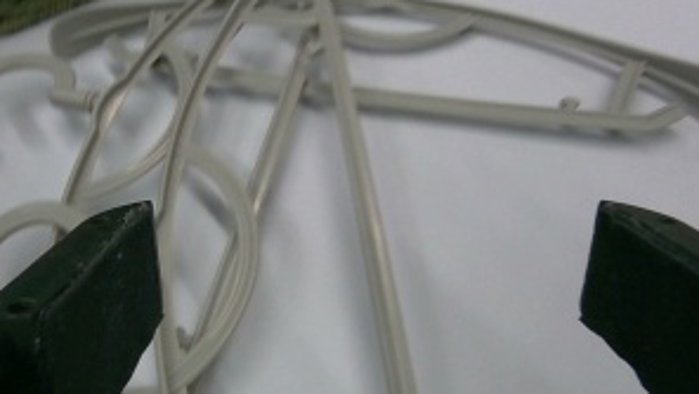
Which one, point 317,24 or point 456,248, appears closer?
point 456,248

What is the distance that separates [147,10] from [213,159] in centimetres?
14.4

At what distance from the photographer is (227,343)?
223 mm

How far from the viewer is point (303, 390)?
212 mm

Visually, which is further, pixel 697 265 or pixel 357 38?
pixel 357 38

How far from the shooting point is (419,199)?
0.268 metres

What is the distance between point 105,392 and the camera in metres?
0.074

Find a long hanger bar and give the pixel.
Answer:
[362,204]

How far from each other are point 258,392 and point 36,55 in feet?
0.815

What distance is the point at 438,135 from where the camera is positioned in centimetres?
29.4

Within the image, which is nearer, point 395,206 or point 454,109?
point 395,206

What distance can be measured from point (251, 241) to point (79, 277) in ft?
0.589

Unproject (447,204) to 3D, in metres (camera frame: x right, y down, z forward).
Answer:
(0.050, 0.004, 0.266)

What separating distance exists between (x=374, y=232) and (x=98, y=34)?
237 mm

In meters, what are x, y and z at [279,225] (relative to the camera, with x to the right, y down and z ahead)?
(-0.035, 0.014, 0.259)

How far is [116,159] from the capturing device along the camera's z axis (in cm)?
28.4

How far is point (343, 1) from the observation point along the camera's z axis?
1.172ft

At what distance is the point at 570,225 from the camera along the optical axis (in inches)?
10.19
